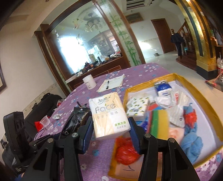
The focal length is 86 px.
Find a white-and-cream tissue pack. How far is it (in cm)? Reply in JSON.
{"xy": [108, 114], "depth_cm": 10.9}
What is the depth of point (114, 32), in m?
1.019
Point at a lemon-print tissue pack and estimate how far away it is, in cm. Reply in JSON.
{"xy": [138, 106], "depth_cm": 22.1}
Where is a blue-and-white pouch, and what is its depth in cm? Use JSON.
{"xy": [162, 89], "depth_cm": 24.5}
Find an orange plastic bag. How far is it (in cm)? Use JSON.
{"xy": [125, 150], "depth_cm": 13.8}
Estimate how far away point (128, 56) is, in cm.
130.2
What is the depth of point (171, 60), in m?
2.451
